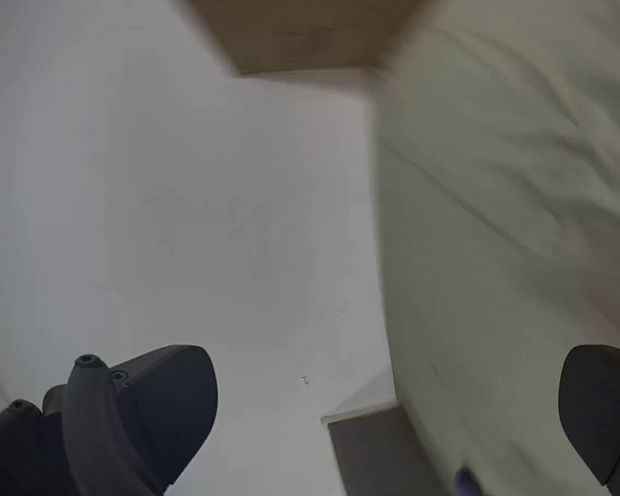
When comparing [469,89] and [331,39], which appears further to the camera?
[331,39]

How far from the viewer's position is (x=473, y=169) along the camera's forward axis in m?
0.370

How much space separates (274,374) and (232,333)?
0.262m

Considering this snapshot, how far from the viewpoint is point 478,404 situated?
54.4 centimetres

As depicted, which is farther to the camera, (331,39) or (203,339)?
(203,339)

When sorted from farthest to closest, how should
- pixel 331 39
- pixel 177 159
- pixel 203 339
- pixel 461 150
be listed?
pixel 203 339, pixel 177 159, pixel 331 39, pixel 461 150

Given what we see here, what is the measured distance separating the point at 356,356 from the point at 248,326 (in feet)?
1.600

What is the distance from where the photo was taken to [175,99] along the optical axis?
988 millimetres

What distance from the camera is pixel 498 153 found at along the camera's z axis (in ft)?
1.001

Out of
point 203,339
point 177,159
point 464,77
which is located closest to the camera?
point 464,77

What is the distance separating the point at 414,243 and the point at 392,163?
0.672ft

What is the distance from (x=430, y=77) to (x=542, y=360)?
45.5 centimetres

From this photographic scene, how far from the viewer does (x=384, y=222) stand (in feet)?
3.057

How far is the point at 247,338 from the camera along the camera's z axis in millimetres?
1256

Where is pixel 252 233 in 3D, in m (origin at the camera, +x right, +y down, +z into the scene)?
(-0.212, -0.051, 1.141)

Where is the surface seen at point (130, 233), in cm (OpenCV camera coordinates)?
(-70.2, -3.5, 110.0)

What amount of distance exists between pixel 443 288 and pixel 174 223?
948 millimetres

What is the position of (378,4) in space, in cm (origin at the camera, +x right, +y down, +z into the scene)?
(11.8, -51.5, 50.7)

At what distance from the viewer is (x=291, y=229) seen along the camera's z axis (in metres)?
1.148

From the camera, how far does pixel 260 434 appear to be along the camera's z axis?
1.414m

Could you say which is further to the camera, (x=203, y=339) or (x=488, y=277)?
(x=203, y=339)

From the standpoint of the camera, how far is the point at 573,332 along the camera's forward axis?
244 millimetres

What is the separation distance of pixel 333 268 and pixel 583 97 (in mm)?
1069
